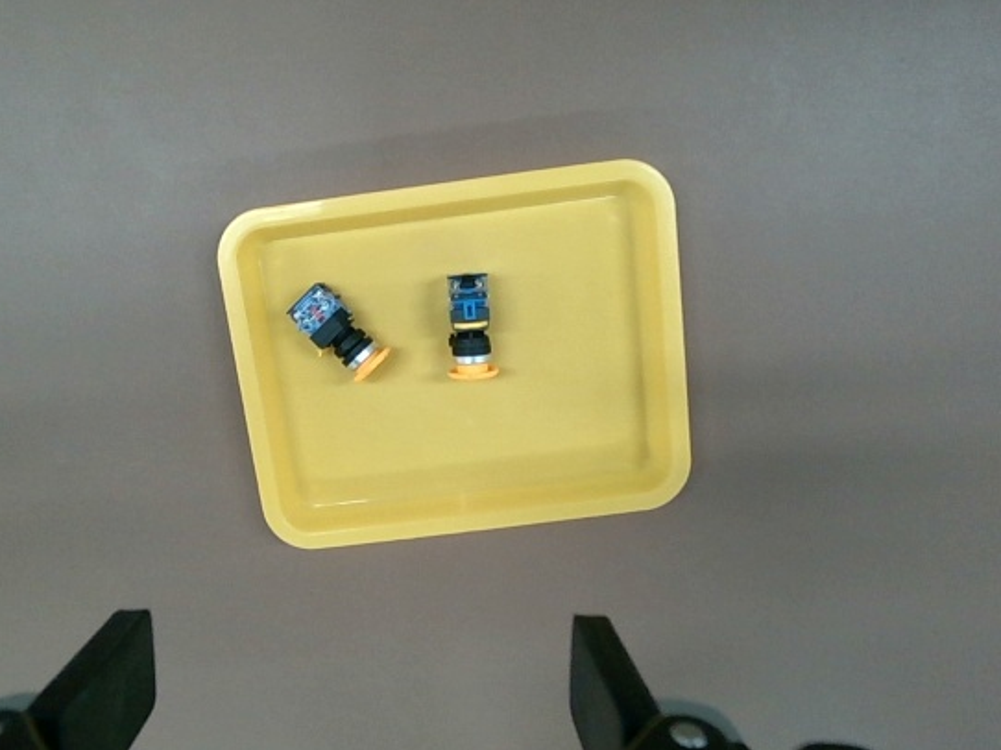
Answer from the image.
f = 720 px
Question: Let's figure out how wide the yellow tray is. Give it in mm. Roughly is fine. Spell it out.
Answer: Three hundred thirty-three millimetres

